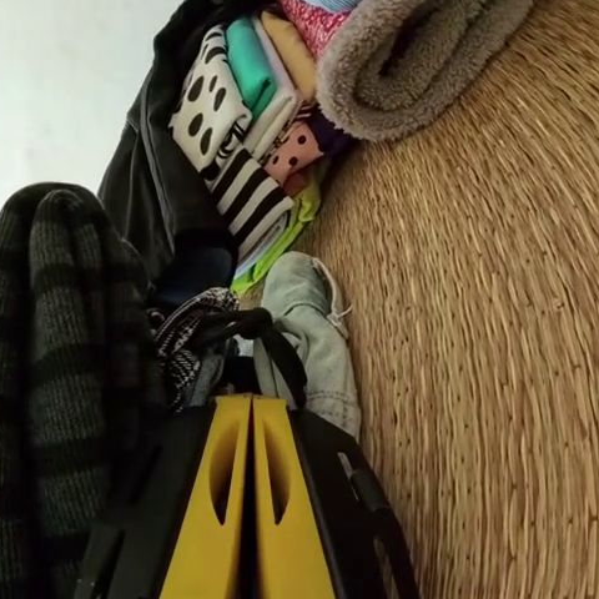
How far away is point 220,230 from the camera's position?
0.962ft

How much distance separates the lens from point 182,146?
29.9 cm

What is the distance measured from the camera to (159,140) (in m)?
0.296

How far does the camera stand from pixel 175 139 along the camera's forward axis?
0.303 meters

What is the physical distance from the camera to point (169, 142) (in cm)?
29.8

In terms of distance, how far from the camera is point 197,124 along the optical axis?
0.942ft

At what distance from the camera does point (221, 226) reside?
0.964ft

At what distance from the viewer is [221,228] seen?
29.3cm
